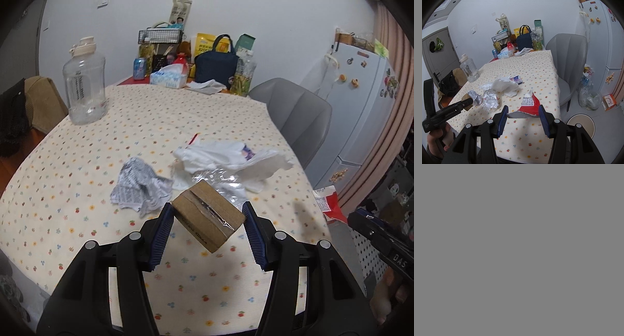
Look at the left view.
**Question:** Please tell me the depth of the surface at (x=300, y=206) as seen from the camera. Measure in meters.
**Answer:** 0.249

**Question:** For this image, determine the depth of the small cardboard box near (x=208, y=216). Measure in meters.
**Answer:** 0.102

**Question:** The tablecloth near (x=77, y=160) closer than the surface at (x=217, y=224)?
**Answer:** No

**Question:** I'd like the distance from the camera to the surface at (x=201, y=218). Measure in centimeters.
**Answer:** 10.1

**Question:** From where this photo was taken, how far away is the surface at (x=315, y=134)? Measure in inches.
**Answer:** 22.2

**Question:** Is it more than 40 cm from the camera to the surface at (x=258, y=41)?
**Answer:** Yes

